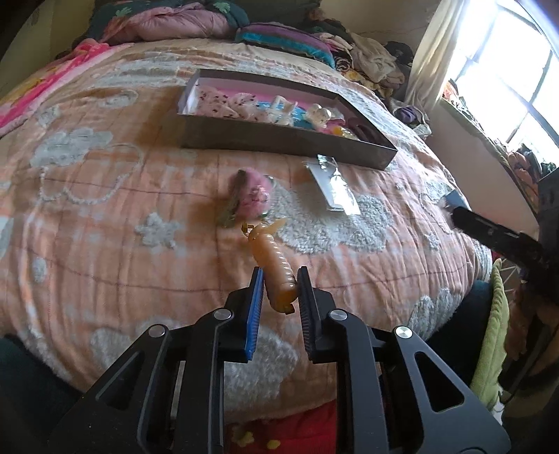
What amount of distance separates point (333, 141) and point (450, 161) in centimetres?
174.1

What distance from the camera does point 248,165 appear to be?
0.21 meters

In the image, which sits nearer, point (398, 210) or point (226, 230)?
point (226, 230)

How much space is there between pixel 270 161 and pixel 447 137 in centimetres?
185.3

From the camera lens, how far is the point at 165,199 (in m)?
0.16

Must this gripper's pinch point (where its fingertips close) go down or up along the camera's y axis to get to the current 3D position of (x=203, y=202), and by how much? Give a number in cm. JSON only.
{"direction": "up", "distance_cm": 5.2}

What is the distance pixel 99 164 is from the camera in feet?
0.51

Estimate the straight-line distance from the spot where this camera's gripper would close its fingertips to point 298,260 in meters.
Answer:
0.04

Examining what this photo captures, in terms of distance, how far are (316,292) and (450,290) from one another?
0.26 meters

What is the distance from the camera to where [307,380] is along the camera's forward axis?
0.14 m

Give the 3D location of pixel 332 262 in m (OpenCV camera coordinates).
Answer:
(0.046, 0.034, 0.180)

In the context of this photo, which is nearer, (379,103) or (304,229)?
(304,229)

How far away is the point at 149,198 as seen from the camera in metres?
0.16

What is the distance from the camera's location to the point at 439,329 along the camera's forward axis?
0.678 feet

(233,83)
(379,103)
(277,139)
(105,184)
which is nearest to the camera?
(105,184)

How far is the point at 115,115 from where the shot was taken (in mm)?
209

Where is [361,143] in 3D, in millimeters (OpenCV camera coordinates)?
(106, -102, 250)

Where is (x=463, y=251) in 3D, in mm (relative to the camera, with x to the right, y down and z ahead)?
(315, 50, 265)

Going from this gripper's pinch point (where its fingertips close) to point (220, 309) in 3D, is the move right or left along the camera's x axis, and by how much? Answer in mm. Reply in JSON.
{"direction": "left", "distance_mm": 23}

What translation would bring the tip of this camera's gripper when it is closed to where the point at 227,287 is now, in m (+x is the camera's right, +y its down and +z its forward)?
(-0.036, 0.011, 0.013)

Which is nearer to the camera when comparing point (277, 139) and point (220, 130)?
point (220, 130)

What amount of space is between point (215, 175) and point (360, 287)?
167mm

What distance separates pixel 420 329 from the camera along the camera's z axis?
0.612 ft

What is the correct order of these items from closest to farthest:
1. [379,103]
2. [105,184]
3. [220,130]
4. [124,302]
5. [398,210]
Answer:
[124,302] < [105,184] < [220,130] < [398,210] < [379,103]

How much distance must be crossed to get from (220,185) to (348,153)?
17.1 cm

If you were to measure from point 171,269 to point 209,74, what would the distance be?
0.36 meters

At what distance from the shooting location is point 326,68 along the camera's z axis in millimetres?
883
